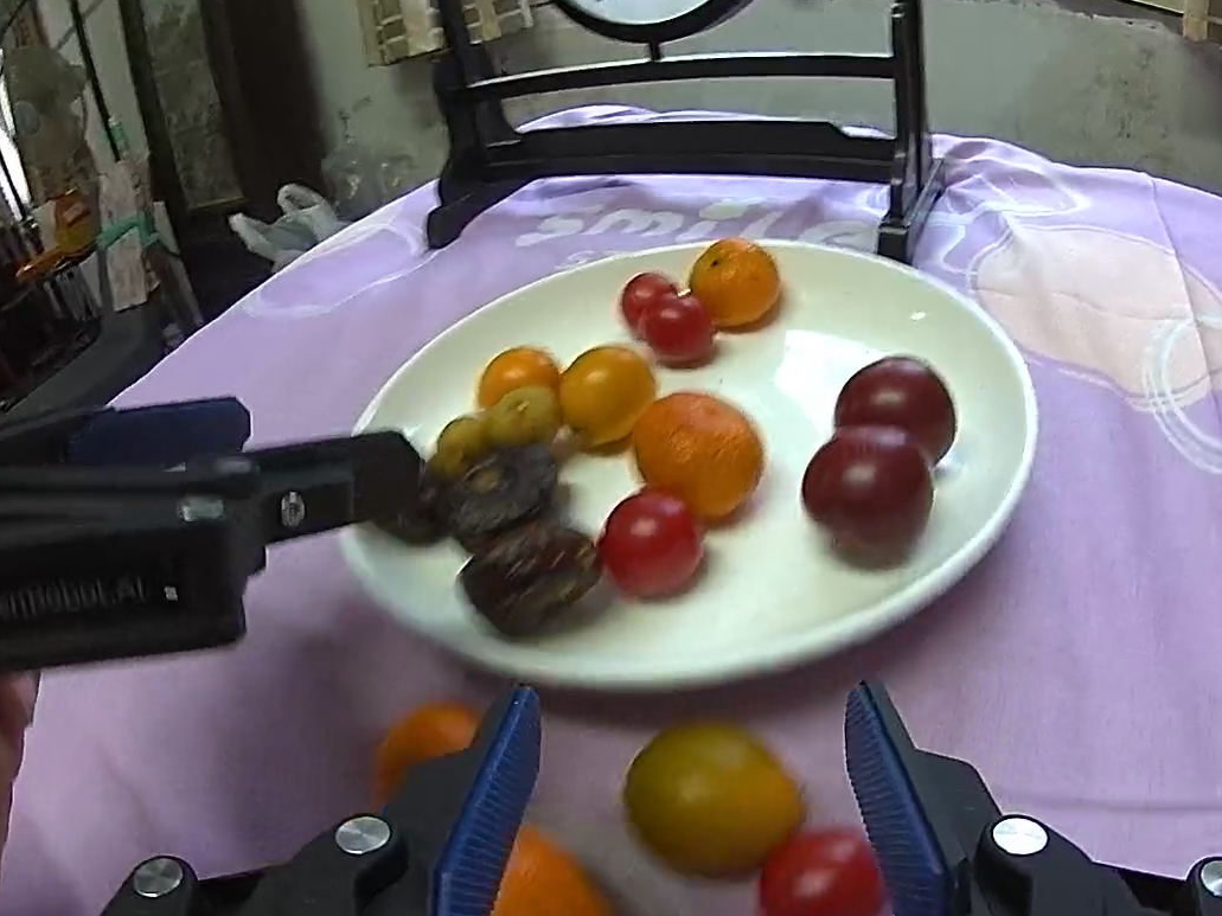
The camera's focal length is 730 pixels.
After a quarter turn clockwise of the image, which of the dark fruit located at (536, 567) or the red tomato located at (819, 888) lies closer to the left edge?

the red tomato

Going to the red tomato located at (819, 888) after the dark fruit located at (536, 567), would the gripper head right or left?

right

To put the dark fruit located at (536, 567) on the opposite side of the red tomato located at (819, 888) in the camera's view, should it be moved left or right?

right

Looking from the bottom of the picture upward, is the dark fruit located at (536, 567) seen later than the red tomato located at (819, 888)?

yes

